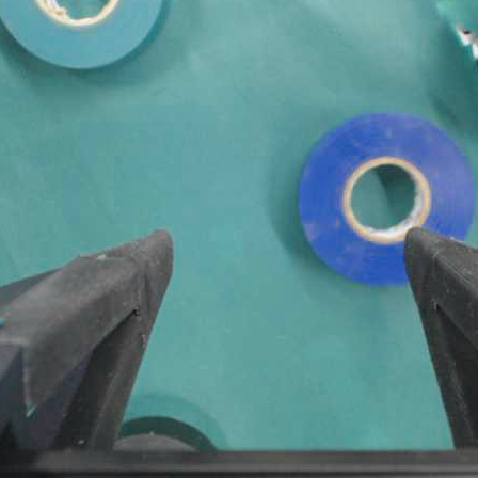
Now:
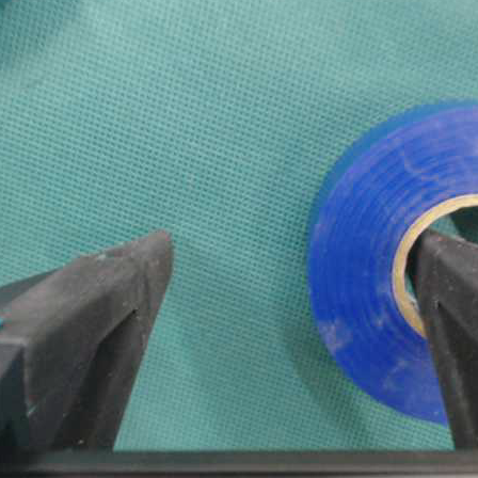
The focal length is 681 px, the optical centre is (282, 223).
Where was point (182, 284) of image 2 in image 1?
[229, 207]
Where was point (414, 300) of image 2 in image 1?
[355, 215]
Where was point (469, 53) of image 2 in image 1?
[389, 87]
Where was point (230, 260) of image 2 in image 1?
[257, 195]
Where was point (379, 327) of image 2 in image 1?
[336, 227]
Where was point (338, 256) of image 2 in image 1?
[315, 187]
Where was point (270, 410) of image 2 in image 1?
[274, 283]
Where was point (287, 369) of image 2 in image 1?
[285, 259]
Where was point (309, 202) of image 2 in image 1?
[301, 164]
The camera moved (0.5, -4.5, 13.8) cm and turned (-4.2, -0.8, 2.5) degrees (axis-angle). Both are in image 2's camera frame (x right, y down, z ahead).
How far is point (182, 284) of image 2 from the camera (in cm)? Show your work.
In image 1: (229, 207)
Lens distortion: small
Without the rotation = (229, 207) rotated by (4.2, 0.8, -2.5) degrees = (237, 159)
Disparity in y = 159 - 284 = -125 px
Pixels from centre = 159 - 223 = -64 px
Depth = (focal length * move down - pixels from centre * move ahead) / disparity = (681 * (-4.5) - (-64) * 13.8) / (-125) = (-3064.5 - (-883.2)) / (-125) = -2181.3 / (-125) = 17.5 cm
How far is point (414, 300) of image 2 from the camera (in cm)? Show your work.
In image 1: (355, 215)
Lens distortion: small
Without the rotation = (355, 215) rotated by (4.2, 0.8, -2.5) degrees = (363, 161)
Disparity in y = 161 - 300 = -139 px
Pixels from centre = 161 - 223 = -62 px
Depth = (focal length * move down - pixels from centre * move ahead) / disparity = (681 * (-4.5) - (-62) * 13.8) / (-139) = (-3064.5 - (-855.6)) / (-139) = -2208.9 / (-139) = 15.9 cm
